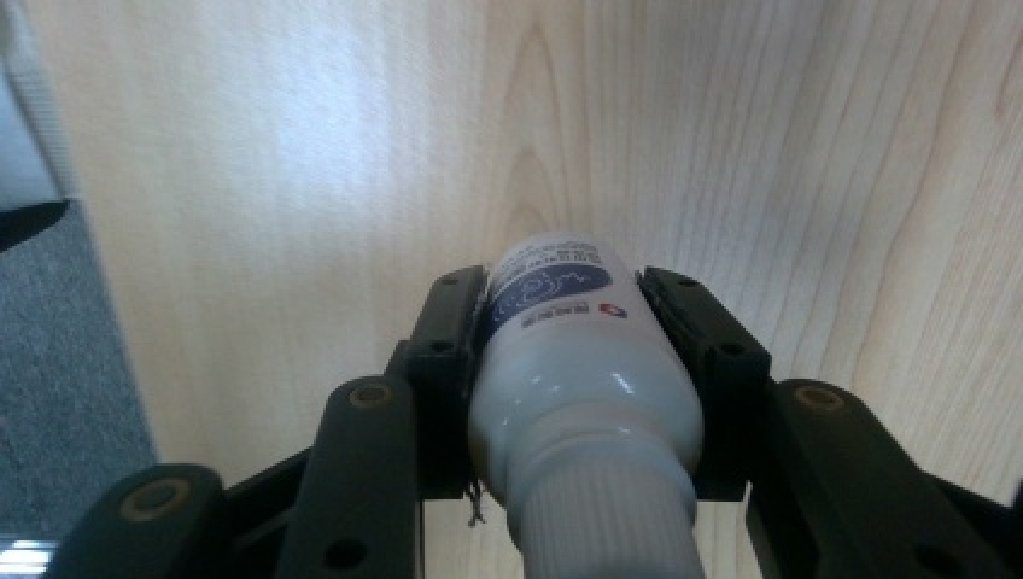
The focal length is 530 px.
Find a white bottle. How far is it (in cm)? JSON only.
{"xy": [585, 413], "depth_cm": 6.6}
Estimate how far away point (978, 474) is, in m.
0.20
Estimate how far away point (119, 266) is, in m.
0.15
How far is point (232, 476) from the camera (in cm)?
18.6
